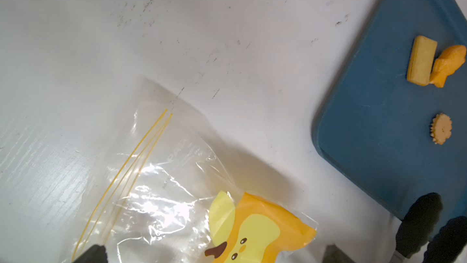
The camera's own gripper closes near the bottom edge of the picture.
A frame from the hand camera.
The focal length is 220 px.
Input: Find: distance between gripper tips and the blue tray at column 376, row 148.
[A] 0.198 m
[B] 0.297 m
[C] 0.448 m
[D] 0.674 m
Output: B
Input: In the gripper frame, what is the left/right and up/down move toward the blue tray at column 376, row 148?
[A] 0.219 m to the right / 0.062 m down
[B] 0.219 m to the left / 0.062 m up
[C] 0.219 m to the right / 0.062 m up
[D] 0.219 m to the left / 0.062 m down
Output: A
